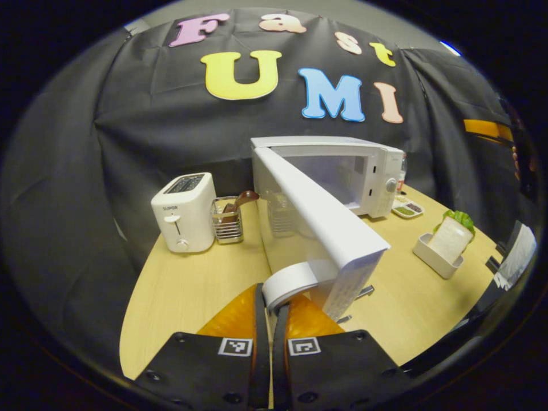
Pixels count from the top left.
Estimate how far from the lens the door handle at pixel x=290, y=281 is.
11.3 centimeters
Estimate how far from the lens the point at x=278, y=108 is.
65.8 centimeters
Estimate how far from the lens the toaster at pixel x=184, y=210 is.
37.7 centimeters
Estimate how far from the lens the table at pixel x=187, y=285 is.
32.5 centimeters
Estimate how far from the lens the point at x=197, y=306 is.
27.8 centimeters
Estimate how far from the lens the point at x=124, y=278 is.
54.9 centimeters
